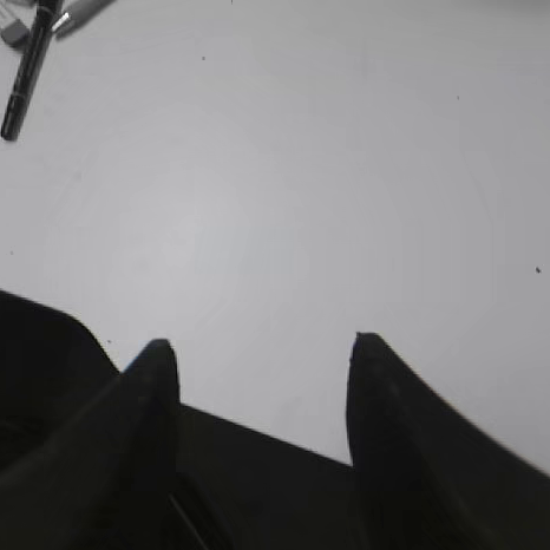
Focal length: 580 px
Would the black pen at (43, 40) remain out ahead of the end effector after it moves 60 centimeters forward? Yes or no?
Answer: no
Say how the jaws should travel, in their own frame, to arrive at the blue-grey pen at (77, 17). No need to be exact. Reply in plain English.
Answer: 12 centimeters to the left, 6 centimeters up and 31 centimeters forward in the hand's frame.
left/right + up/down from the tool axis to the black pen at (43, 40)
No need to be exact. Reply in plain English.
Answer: 14 centimeters to the left and 5 centimeters up should do it.
